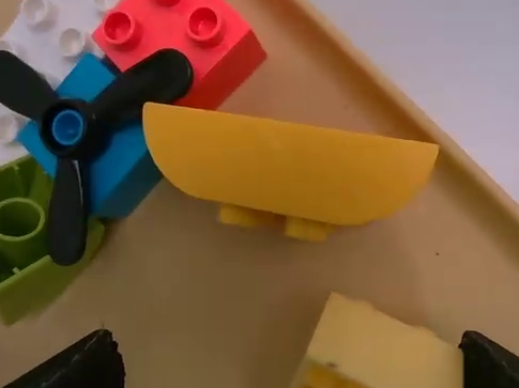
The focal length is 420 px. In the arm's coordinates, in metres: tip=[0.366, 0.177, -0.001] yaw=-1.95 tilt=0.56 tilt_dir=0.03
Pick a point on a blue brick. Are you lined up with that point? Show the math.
Blue brick: at (124, 172)
Spot straight below the gripper: (306, 329)
Gap right in the picture ≈ -0.042 m
Gap up in the picture ≈ 0.044 m
Picture right, in the arm's axes = (cos(yaw), sin(yaw)) = (cos(-1.95), sin(-1.95)) = (-0.370, -0.929)
Picture up, in the arm's axes = (-sin(yaw), cos(yaw)) = (0.929, -0.370)
Move = gap right · picture right + gap up · picture up = -0.042 · (-0.370, -0.929) + 0.044 · (0.929, -0.370) = (0.056, 0.023) m
Goal = tip + move = (0.366, 0.177) + (0.056, 0.023) = (0.422, 0.200) m
Distance to move = √(0.056² + 0.023²) = 0.061 m
Lined up (within 0.02 m)? 0.061 ≥ 0.02, so no
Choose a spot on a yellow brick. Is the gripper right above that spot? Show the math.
Yellow brick: at (375, 361)
Spot straight below the gripper: (306, 329)
Gap right in the picture ≈ 0.020 m
Gap up in the picture ≈ 0.003 m
Picture right, in the arm's axes = (cos(yaw), sin(yaw)) = (cos(-1.95), sin(-1.95)) = (-0.370, -0.929)
Picture up, in the arm's axes = (-sin(yaw), cos(yaw)) = (0.929, -0.370)
Move = gap right · picture right + gap up · picture up = 0.020 · (-0.370, -0.929) + 0.003 · (0.929, -0.370) = (-0.005, -0.020) m
Goal = tip + move = (0.366, 0.177) + (-0.005, -0.020) = (0.361, 0.157) m
Distance to move = √((-0.005)² + (-0.020)²) = 0.021 m
Lined up (within 0.02 m)? 0.021 ≥ 0.02, so no
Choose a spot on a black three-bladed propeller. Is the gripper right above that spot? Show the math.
Black three-bladed propeller: at (71, 157)
Spot straight below the gripper: (306, 329)
Gap right in the picture ≈ -0.053 m
Gap up in the picture ≈ 0.047 m
Picture right, in the arm's axes = (cos(yaw), sin(yaw)) = (cos(-1.95), sin(-1.95)) = (-0.370, -0.929)
Picture up, in the arm's axes = (-sin(yaw), cos(yaw)) = (0.929, -0.370)
Move = gap right · picture right + gap up · picture up = -0.053 · (-0.370, -0.929) + 0.047 · (0.929, -0.370) = (0.063, 0.032) m
Goal = tip + move = (0.366, 0.177) + (0.063, 0.032) = (0.429, 0.209) m
Distance to move = √(0.063² + 0.032²) = 0.071 m
Lined up (within 0.02 m)? 0.071 ≥ 0.02, so no
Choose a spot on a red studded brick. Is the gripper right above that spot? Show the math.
Red studded brick: at (188, 30)
Spot straight below the gripper: (306, 329)
Gap right in the picture ≈ -0.023 m
Gap up in the picture ≈ 0.078 m
Picture right, in the arm's axes = (cos(yaw), sin(yaw)) = (cos(-1.95), sin(-1.95)) = (-0.370, -0.929)
Picture up, in the arm's axes = (-sin(yaw), cos(yaw)) = (0.929, -0.370)
Move = gap right · picture right + gap up · picture up = -0.023 · (-0.370, -0.929) + 0.078 · (0.929, -0.370) = (0.081, -0.007) m
Goal = tip + move = (0.366, 0.177) + (0.081, -0.007) = (0.447, 0.170) m
Distance to move = √(0.081² + (-0.007)²) = 0.081 m
Lined up (within 0.02 m)? 0.081 ≥ 0.02, so no
